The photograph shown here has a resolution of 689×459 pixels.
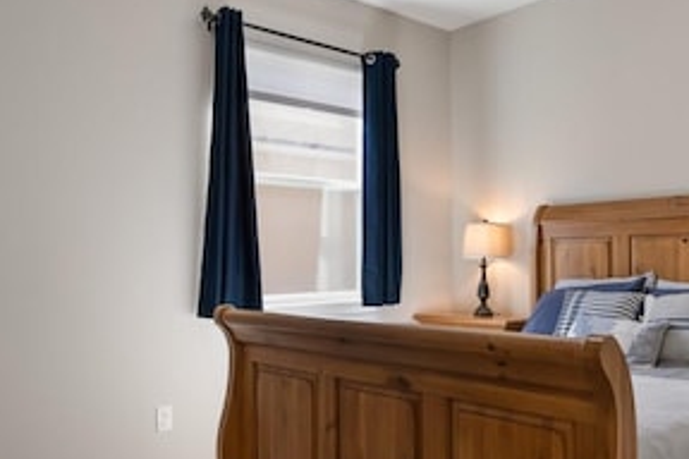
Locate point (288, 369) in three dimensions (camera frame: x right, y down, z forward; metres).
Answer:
(-0.19, 0.50, 2.33)

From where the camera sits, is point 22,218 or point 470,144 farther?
point 470,144

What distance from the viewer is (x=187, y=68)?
11.3 feet

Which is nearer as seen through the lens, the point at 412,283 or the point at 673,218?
the point at 673,218

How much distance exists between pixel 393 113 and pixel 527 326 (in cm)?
162

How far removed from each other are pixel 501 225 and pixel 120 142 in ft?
7.84

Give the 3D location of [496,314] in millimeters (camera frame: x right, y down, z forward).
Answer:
(1034, 584, 4471)

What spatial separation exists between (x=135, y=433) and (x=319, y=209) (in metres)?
1.66

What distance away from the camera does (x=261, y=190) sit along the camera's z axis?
149 inches

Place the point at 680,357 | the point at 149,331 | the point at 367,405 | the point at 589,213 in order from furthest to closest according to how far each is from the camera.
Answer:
the point at 589,213
the point at 149,331
the point at 680,357
the point at 367,405

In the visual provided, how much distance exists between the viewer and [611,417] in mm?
1386

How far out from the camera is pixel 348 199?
4.23 m

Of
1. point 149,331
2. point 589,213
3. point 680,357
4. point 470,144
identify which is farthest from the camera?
point 470,144

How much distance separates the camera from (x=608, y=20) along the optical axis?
13.0 feet

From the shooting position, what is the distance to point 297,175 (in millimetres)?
3945

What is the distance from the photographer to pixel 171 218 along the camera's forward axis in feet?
11.0

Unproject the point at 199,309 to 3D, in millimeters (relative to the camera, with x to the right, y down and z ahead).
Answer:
(-725, 412, 3376)

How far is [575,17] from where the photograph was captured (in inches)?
162

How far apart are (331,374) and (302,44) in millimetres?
2365

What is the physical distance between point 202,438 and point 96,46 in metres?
1.96

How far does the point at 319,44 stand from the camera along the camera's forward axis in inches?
158

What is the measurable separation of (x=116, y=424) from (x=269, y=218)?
1359 millimetres

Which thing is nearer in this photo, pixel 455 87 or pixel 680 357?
pixel 680 357
